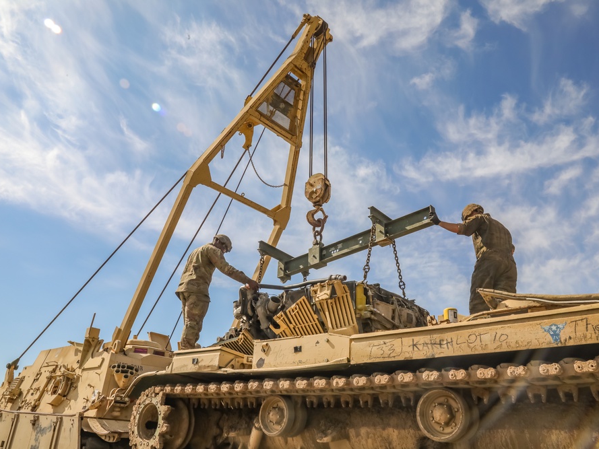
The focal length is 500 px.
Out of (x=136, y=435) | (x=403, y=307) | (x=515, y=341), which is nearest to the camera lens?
(x=515, y=341)

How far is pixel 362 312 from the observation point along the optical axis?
591 centimetres

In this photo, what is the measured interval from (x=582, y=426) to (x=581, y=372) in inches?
29.5

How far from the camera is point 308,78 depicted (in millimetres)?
12482

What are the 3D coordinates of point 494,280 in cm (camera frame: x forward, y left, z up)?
(614, -241, -69)

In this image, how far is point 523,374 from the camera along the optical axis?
11.2ft

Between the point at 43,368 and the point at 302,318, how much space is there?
5809 millimetres

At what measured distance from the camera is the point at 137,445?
5.36 m

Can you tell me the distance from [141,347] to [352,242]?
4060 mm

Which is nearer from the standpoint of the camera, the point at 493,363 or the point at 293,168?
the point at 493,363

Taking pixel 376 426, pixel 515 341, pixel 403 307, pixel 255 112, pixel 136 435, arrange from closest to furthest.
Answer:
pixel 515 341
pixel 376 426
pixel 136 435
pixel 403 307
pixel 255 112

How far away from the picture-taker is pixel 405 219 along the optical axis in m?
7.06

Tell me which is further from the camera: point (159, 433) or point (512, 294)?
point (159, 433)

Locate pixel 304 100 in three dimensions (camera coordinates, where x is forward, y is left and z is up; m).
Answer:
(12.66, -0.12, 3.14)

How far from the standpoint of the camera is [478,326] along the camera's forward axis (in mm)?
3817

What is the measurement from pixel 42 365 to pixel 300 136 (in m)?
7.64

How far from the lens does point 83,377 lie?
26.3 ft

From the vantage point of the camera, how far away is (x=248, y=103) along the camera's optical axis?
1194 centimetres

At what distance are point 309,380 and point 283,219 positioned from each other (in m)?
8.37

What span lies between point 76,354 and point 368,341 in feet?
20.1

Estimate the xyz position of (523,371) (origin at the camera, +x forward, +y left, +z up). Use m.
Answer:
(3.42, -1.54, -1.01)

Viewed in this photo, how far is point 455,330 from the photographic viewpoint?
3924mm

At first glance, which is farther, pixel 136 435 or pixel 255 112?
pixel 255 112
